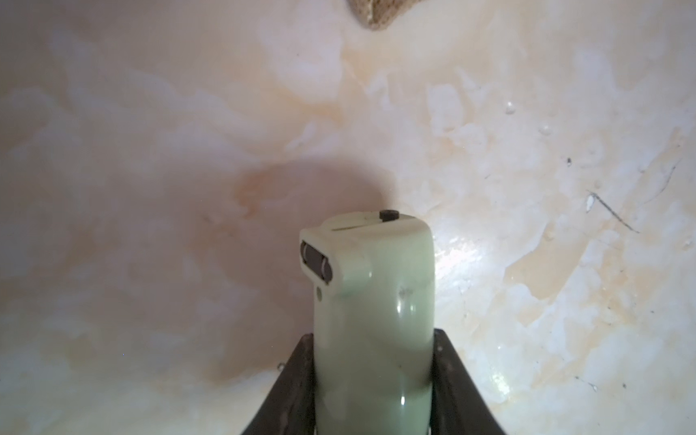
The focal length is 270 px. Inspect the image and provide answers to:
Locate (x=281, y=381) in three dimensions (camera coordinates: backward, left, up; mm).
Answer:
(-79, 18, -41)

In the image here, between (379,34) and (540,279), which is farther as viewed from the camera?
(540,279)

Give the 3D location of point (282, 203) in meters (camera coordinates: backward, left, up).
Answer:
(-0.093, 0.021, 0.005)

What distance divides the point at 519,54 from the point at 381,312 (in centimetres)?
9.8

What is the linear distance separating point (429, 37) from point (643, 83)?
0.097m

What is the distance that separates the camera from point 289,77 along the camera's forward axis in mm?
85

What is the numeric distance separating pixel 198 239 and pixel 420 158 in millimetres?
80

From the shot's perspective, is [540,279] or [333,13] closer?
[333,13]

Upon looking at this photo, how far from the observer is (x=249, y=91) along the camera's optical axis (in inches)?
3.31

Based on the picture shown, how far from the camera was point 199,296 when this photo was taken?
0.097m

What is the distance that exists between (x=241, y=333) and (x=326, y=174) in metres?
0.061

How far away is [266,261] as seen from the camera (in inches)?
3.82

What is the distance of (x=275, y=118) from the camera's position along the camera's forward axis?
8.7cm

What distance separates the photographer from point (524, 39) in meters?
0.091

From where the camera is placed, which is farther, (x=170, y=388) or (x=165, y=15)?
(x=170, y=388)

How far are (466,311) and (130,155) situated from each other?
129 mm

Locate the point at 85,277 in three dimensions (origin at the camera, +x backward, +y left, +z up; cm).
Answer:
(-9.0, 8.0, -1.7)

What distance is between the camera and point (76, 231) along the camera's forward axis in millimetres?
87

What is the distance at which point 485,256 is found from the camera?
10.9cm

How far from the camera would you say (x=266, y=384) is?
108mm

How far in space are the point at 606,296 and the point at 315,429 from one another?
0.139m
